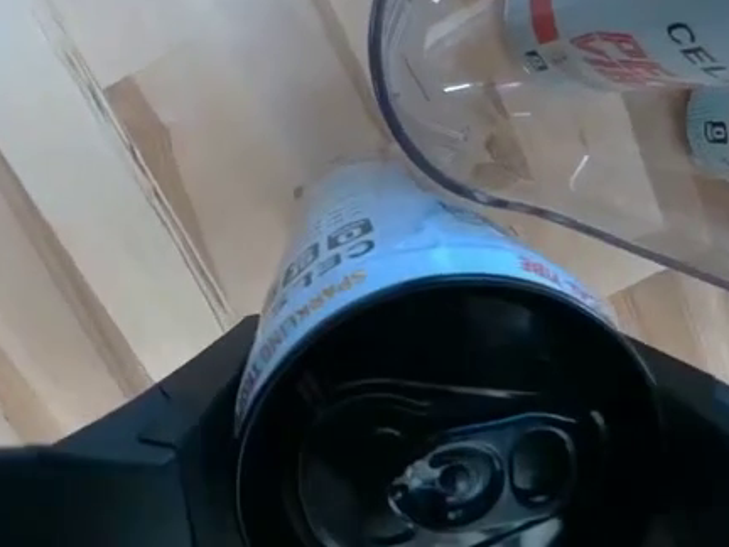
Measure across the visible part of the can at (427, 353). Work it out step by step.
Real size ≈ 4.9 cm
Endpoints: (249, 355), (632, 351)
Apparent size = √((632 − 249)² + (355 − 351)²) = 383 px
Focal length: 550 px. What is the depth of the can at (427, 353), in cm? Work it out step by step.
Depth = focal length × real size ÷ apparent size = 550 × 4.9 ÷ 383 = 7.0 cm
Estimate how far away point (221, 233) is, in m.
0.212
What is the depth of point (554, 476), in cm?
7.1
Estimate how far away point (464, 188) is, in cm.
21.7
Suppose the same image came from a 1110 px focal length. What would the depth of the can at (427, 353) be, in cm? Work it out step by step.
Depth = focal length × real size ÷ apparent size = 1110 × 4.9 ÷ 383 = 14.2 cm
